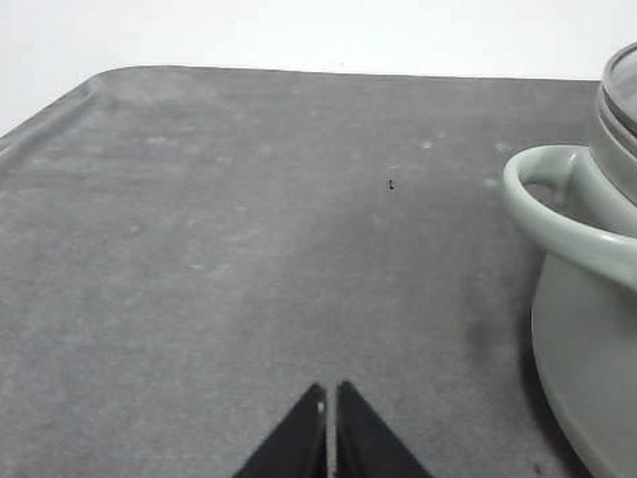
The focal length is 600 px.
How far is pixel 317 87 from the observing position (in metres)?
0.697

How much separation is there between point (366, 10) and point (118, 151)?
12.76 inches

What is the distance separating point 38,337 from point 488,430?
0.761 ft

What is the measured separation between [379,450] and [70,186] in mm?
437

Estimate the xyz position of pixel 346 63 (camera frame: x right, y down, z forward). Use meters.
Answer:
(0.033, -0.206, 0.715)

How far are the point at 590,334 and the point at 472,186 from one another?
27.2 centimetres

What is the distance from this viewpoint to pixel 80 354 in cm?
31.2

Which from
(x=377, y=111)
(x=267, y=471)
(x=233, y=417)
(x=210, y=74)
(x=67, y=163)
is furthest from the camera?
(x=210, y=74)

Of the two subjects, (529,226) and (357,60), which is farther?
(357,60)

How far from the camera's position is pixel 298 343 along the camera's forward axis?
317 mm

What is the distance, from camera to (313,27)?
697 mm

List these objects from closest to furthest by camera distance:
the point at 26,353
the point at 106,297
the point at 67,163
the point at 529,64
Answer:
the point at 26,353, the point at 106,297, the point at 67,163, the point at 529,64

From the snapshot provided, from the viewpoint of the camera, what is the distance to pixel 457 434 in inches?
10.36

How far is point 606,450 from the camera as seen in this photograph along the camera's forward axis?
21.0cm

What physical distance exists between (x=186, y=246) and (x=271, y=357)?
12.4 centimetres

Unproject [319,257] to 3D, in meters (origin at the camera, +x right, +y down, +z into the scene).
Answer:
(0.001, 0.012, 0.388)

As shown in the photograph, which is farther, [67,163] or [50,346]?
[67,163]

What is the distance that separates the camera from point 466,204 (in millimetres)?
447

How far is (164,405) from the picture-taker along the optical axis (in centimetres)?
28.2

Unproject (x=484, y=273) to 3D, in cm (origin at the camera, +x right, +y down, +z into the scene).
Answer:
(10.2, 2.1, 36.9)

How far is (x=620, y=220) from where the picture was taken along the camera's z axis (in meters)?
0.183

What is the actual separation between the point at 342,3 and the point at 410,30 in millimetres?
82

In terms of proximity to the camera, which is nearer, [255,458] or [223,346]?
[255,458]
